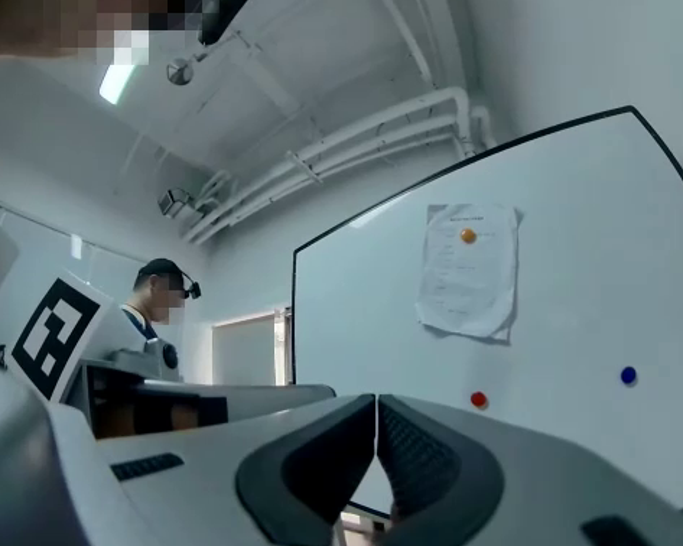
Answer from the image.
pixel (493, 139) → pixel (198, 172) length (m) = 3.50
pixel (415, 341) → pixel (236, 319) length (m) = 2.36
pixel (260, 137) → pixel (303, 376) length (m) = 2.65
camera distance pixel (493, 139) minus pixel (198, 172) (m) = -1.55
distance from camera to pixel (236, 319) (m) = 2.35
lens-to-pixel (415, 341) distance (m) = 0.45
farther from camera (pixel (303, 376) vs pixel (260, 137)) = pixel (260, 137)
